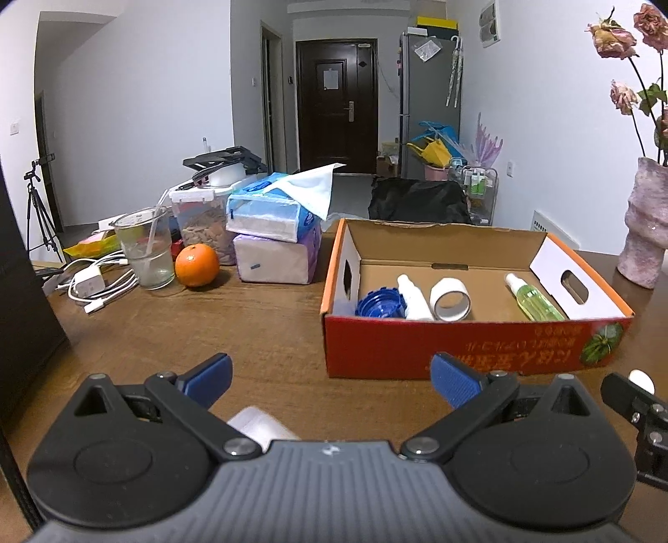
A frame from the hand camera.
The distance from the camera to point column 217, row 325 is 34.1 cm.
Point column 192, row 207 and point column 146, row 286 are 13.6 cm apart.
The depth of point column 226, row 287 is 41.1 cm.
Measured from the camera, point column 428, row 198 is 143.1 cm away.
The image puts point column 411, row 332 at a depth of 23.3 cm.
